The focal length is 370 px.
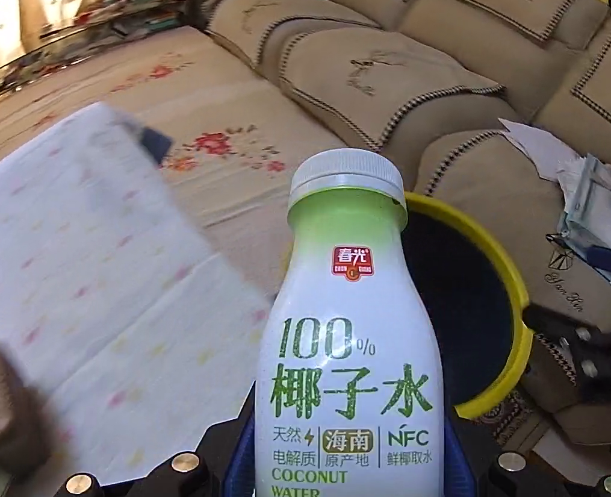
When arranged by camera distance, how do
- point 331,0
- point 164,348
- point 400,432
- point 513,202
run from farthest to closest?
1. point 331,0
2. point 513,202
3. point 164,348
4. point 400,432

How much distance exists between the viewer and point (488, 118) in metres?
0.971

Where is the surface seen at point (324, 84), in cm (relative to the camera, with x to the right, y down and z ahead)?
(5.1, -53.7, 112.8)

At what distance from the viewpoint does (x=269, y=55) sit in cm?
134.8

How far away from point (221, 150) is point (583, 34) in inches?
52.67

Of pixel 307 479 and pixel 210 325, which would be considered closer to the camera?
pixel 307 479

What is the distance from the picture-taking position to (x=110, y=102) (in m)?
1.375

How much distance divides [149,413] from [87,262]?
0.421 feet

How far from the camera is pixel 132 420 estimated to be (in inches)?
7.30

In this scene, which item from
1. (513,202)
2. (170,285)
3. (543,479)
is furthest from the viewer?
(513,202)

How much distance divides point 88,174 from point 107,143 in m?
0.044

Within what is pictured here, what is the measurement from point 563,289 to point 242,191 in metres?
0.865

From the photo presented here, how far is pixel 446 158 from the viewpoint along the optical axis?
856 millimetres

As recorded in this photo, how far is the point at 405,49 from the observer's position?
1.128 meters

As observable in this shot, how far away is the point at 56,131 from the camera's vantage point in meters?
0.311

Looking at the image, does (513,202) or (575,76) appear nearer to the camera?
(513,202)

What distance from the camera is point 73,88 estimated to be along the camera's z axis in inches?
58.73

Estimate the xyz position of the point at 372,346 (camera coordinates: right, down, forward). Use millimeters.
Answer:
(16, 24, 87)

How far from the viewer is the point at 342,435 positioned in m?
0.076

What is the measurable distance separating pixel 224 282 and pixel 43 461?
175mm

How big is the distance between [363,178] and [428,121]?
3.016 feet

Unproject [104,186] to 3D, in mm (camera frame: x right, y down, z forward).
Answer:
(-173, -58, 283)

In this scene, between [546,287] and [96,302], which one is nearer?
[96,302]
